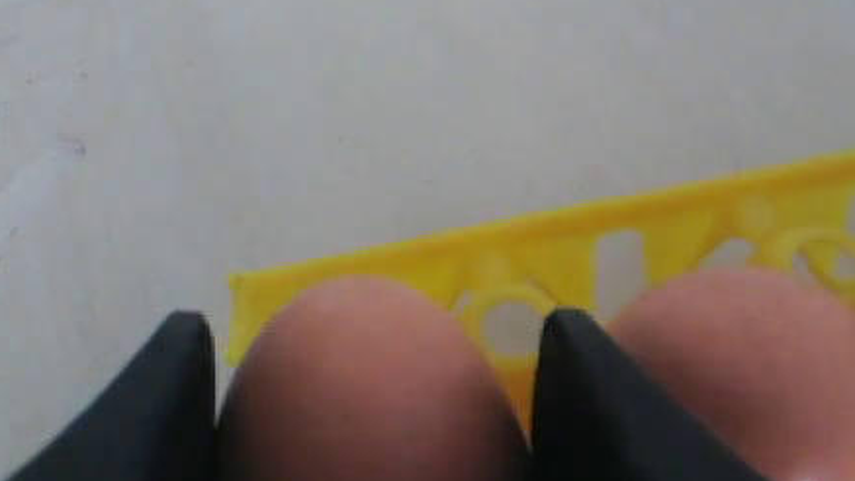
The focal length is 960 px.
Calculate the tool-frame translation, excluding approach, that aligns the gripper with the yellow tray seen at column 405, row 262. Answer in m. 0.006 m to the right; 0.029 m down.
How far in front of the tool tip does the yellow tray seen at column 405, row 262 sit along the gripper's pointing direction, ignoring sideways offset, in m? About 0.082 m.
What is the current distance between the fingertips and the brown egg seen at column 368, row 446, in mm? About 24 mm.
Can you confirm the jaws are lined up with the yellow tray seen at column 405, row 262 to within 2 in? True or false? True.
